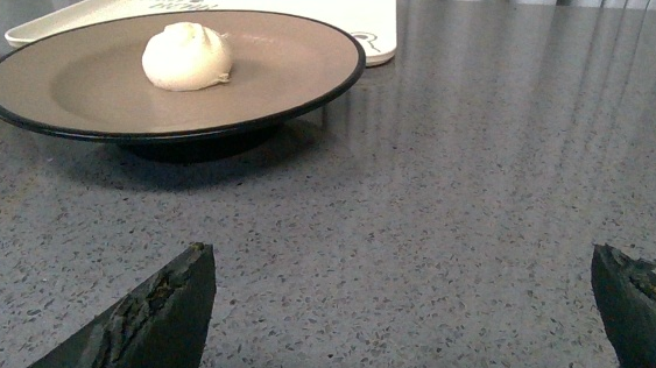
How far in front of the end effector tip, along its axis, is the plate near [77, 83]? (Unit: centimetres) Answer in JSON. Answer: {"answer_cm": 19.5}
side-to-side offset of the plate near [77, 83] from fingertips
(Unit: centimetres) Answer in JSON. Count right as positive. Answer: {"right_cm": -18.3}
